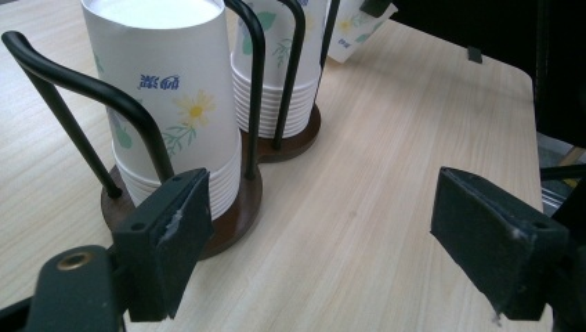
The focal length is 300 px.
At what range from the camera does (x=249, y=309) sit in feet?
0.580

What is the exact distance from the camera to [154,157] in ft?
0.372

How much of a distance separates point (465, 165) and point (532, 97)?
0.722 feet

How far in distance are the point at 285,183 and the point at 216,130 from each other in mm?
103

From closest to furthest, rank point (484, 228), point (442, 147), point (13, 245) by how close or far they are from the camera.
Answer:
point (484, 228), point (13, 245), point (442, 147)

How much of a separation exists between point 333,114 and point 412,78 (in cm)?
15.0

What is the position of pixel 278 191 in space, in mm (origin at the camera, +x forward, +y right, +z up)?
(235, -12, -20)

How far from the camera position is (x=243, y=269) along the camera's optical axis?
0.629 feet

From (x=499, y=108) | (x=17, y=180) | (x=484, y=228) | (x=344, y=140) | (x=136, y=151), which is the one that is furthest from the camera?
(x=499, y=108)

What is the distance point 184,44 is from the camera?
11.2cm

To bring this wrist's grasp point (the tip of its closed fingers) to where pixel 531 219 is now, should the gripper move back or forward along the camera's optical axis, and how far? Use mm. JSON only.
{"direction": "back", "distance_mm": 48}

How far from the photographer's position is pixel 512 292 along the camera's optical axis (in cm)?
6.6

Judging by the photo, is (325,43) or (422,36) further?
(422,36)

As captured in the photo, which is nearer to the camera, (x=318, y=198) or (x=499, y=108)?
(x=318, y=198)

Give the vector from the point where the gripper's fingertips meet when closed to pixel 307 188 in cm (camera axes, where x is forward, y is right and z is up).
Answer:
(12.8, 0.2, -1.1)

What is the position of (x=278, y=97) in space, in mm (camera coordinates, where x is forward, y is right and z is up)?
(220, -11, 50)

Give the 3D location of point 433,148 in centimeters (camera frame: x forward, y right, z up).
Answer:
(30.3, 14.2, 1.8)

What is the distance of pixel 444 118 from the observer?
13.43 inches

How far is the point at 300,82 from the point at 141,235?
0.179 meters

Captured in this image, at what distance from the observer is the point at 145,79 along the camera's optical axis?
0.116 meters

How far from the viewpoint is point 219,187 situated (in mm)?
178

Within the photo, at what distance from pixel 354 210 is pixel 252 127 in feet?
0.348

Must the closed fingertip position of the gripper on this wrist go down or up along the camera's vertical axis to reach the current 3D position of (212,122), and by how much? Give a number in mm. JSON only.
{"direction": "up", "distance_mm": 28}

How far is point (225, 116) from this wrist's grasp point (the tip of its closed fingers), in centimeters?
6.5

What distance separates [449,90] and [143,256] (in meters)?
0.413

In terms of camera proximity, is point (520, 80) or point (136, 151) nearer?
point (136, 151)

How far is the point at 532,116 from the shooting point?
0.378 m
